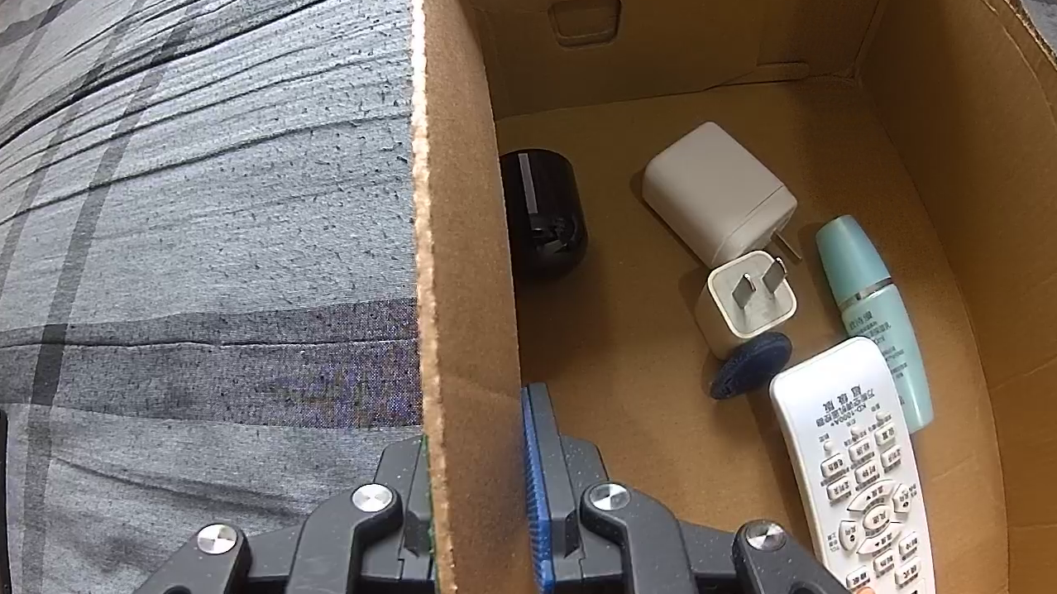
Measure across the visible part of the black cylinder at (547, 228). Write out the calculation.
True span ≈ 4.8 cm
Edge pixels: (536, 149), (554, 278)
Span in the image = sqrt((554 - 536)^2 + (278 - 149)^2) = 130 px
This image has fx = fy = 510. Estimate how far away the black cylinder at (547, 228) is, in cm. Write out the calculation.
Distance from the camera = focal length * true span / span in the image = 510 * 4.8 / 130 = 18.8 cm
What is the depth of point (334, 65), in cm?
28.3
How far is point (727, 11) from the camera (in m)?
0.181
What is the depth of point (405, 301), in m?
0.205
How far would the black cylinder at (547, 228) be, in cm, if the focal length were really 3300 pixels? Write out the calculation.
Distance from the camera = focal length * true span / span in the image = 3300 * 4.8 / 130 = 121.8 cm
